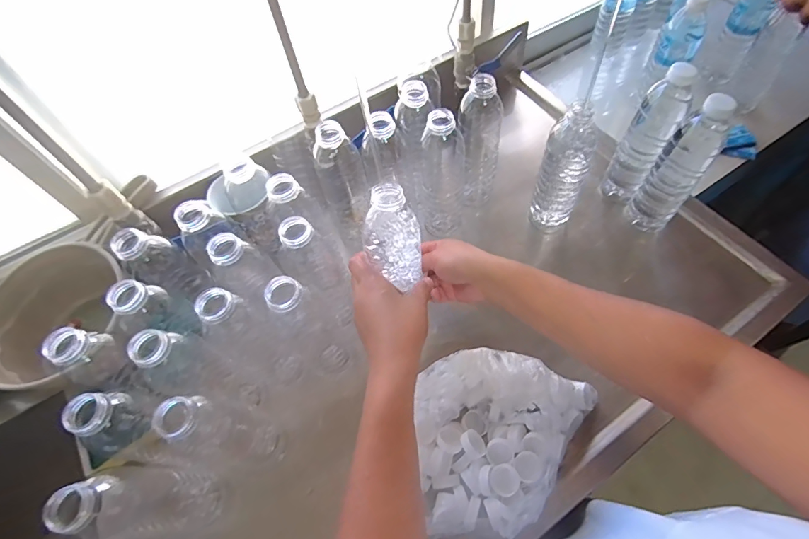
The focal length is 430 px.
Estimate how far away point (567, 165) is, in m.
0.549
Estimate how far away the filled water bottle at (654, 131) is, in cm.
59.0
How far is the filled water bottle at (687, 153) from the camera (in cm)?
56.2
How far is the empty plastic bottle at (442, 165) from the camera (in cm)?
58.9
